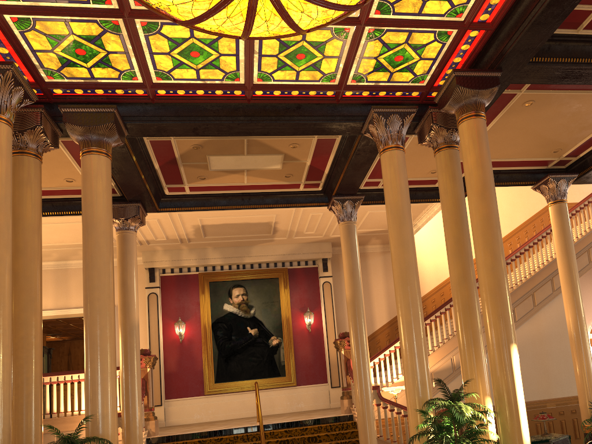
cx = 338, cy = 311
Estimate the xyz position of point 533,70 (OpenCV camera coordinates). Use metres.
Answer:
(2.50, -3.09, 6.45)

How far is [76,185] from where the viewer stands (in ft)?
29.7

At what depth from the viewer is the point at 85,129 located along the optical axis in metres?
6.24

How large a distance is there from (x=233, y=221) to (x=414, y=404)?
7.43 meters

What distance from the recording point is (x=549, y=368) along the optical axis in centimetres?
1190

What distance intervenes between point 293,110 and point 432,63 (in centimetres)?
196

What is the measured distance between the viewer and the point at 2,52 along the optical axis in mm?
5569

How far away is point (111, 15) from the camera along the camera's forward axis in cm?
513

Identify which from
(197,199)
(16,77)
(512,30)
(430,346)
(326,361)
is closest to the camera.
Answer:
(16,77)

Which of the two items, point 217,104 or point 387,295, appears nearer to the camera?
point 217,104

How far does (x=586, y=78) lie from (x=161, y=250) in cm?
1091

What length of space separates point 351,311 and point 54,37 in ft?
20.8

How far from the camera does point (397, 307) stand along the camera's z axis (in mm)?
6819

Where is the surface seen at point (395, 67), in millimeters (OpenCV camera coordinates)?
(733, -3182, 6565)

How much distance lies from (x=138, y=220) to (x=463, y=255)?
19.9 ft

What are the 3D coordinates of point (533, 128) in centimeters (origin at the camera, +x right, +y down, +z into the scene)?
(338, -317, 868)

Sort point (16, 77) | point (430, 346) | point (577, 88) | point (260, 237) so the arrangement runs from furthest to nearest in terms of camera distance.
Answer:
1. point (260, 237)
2. point (430, 346)
3. point (577, 88)
4. point (16, 77)

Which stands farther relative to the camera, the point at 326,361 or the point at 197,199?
the point at 326,361

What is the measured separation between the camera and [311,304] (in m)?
14.8

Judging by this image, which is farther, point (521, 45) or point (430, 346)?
point (430, 346)

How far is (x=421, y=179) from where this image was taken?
34.0 ft

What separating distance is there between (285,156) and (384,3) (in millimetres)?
3684

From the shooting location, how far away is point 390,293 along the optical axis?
15485mm
